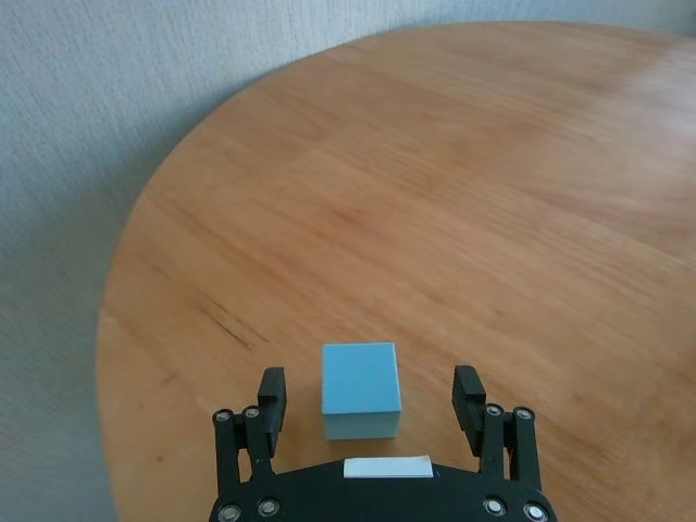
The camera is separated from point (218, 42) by 36.7 cm.
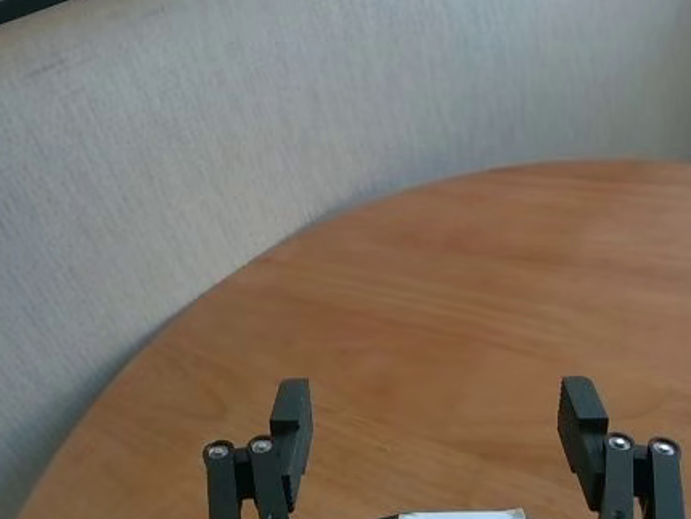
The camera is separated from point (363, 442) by 35.9 cm.
